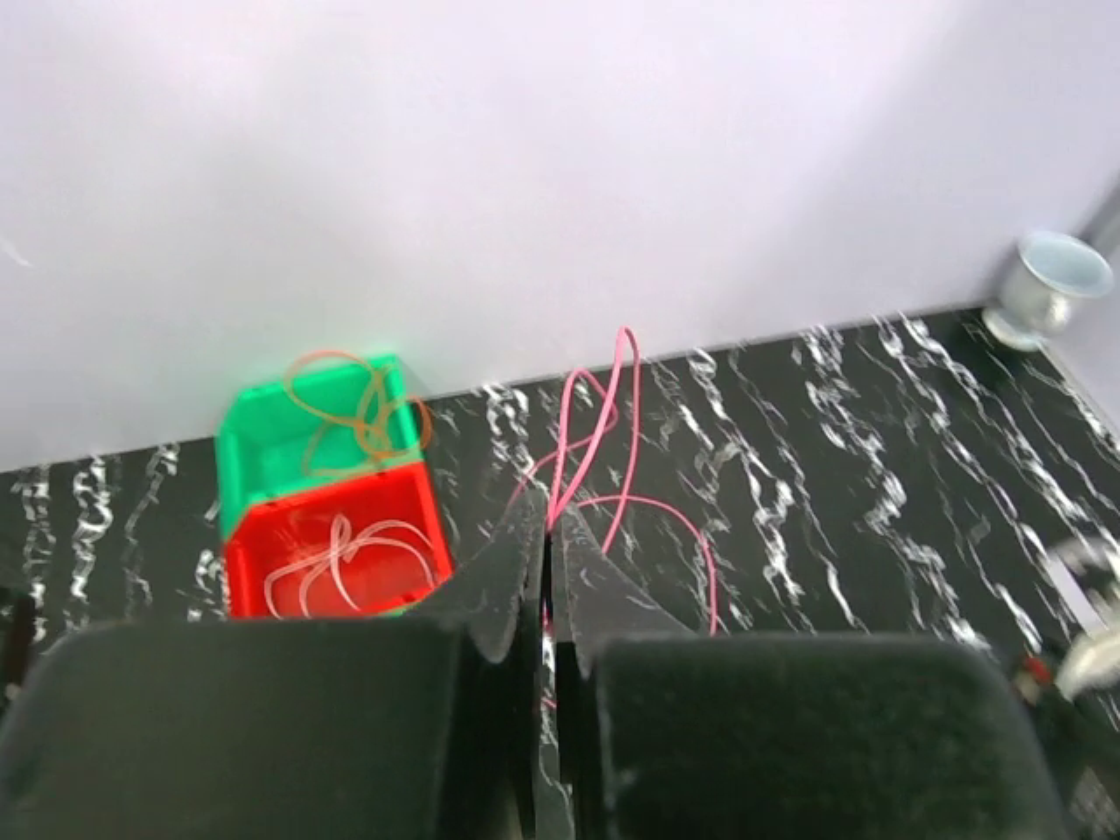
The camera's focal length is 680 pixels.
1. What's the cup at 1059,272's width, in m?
0.080 m
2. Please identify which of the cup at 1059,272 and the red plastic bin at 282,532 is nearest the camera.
the red plastic bin
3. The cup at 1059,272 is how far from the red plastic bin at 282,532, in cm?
80.9 cm
